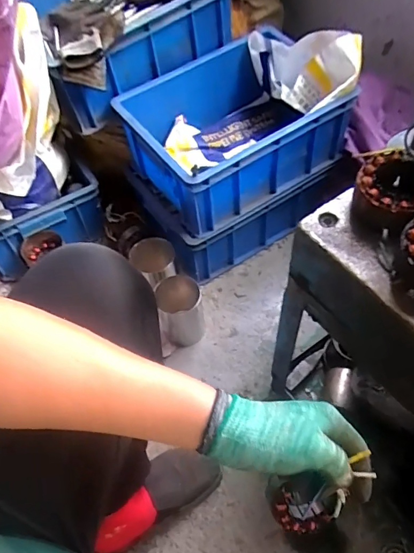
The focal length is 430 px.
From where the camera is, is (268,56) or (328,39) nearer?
(328,39)

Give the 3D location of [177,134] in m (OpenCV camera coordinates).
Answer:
(-0.058, -0.267, 1.002)

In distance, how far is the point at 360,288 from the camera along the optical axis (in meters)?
0.459

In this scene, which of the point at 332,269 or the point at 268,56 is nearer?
the point at 332,269

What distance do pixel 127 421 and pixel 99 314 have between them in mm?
132

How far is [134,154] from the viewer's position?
3.238 ft

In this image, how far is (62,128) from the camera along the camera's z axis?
3.201ft

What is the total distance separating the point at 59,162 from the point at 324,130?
55.1 centimetres

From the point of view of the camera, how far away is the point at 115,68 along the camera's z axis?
93.1 centimetres

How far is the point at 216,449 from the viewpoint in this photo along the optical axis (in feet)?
1.049

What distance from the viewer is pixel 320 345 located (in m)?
0.831

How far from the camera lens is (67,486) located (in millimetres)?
388

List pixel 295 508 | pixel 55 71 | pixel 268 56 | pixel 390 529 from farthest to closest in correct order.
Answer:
pixel 268 56
pixel 55 71
pixel 390 529
pixel 295 508

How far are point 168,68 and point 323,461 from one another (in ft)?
2.849

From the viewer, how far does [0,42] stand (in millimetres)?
505

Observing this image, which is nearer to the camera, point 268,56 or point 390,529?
point 390,529

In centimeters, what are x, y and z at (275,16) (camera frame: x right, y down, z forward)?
(17.4, -59.2, 122.6)

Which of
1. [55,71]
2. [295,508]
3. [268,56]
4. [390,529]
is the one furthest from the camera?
[268,56]

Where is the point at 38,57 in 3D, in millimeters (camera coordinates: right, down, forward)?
(-280, -340, 847)

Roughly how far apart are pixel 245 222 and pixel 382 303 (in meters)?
0.533

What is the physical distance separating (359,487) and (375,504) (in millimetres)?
410

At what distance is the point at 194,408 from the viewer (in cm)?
32.7

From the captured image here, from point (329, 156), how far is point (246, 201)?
22.1 centimetres
